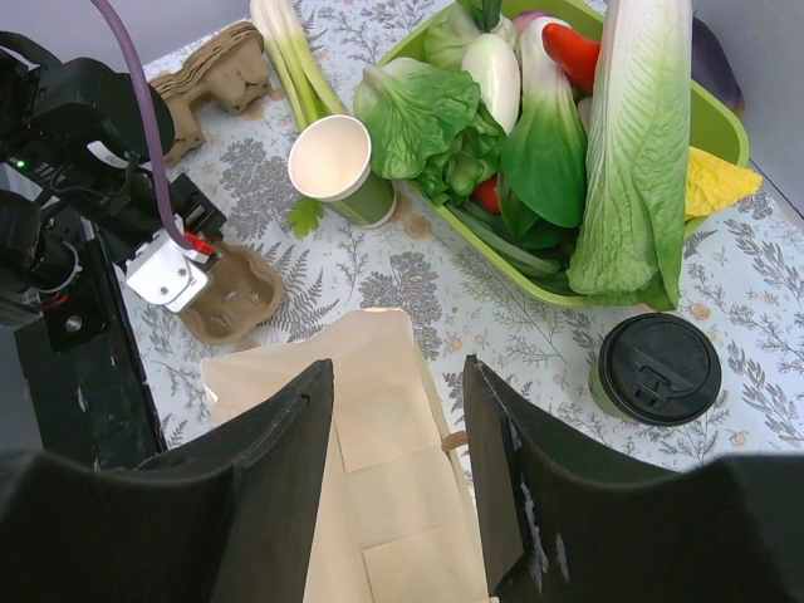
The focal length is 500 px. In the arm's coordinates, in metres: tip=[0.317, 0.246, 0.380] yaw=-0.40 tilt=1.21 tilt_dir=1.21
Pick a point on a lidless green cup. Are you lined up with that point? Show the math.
Lidless green cup: at (336, 165)
Spot straight below the gripper: (441, 448)
Gap right in the image ≈ -0.092 m
Gap up in the image ≈ 0.260 m
Image right, in the arm's axes = (cos(yaw), sin(yaw)) = (cos(-0.40), sin(-0.40)) = (0.921, -0.389)
Image up, in the arm's axes = (-sin(yaw), cos(yaw)) = (0.389, 0.921)
Move = gap right × image right + gap up × image up = -0.092 × (0.921, -0.389) + 0.260 × (0.389, 0.921) = (0.016, 0.275) m
Goal = tip + move = (0.317, 0.246) + (0.016, 0.275) = (0.333, 0.521) m
Distance to move = √(0.016² + 0.275²) = 0.275 m
Lined up (within 0.02 m)? 0.275 ≥ 0.02, so no
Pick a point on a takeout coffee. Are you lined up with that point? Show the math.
Takeout coffee: at (652, 371)
Spot straight below the gripper: (441, 448)
Gap right in the image ≈ 0.168 m
Gap up in the image ≈ 0.048 m
Image right, in the arm's axes = (cos(yaw), sin(yaw)) = (cos(-0.40), sin(-0.40)) = (0.921, -0.389)
Image up, in the arm's axes = (-sin(yaw), cos(yaw)) = (0.389, 0.921)
Move = gap right × image right + gap up × image up = 0.168 × (0.921, -0.389) + 0.048 × (0.389, 0.921) = (0.173, -0.021) m
Goal = tip + move = (0.317, 0.246) + (0.173, -0.021) = (0.490, 0.225) m
Distance to move = √(0.173² + (-0.021)²) = 0.174 m
Lined up (within 0.02 m)? 0.174 ≥ 0.02, so no
